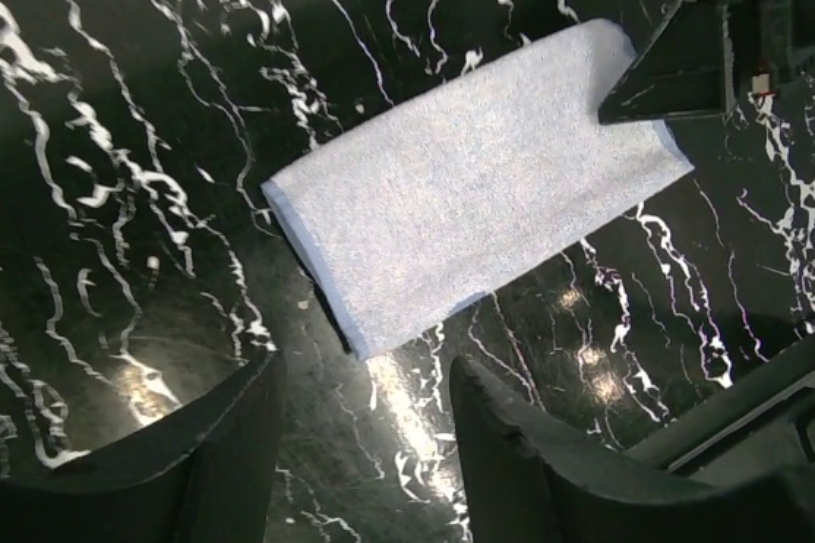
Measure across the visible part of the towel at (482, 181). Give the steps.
Actual span ≈ 12.7 cm
Edge pixels: (430, 91), (532, 267)
Apparent span = √((532 − 430)² + (267 − 91)²) = 203 px
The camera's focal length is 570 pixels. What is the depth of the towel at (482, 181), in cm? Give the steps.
Depth = focal length × actual span / apparent span = 570 × 12.7 / 203 = 35.7 cm
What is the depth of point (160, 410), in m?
0.332
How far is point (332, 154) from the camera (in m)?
0.338
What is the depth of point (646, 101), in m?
0.335
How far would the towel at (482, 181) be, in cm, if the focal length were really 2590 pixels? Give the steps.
Depth = focal length × actual span / apparent span = 2590 × 12.7 / 203 = 162.0 cm
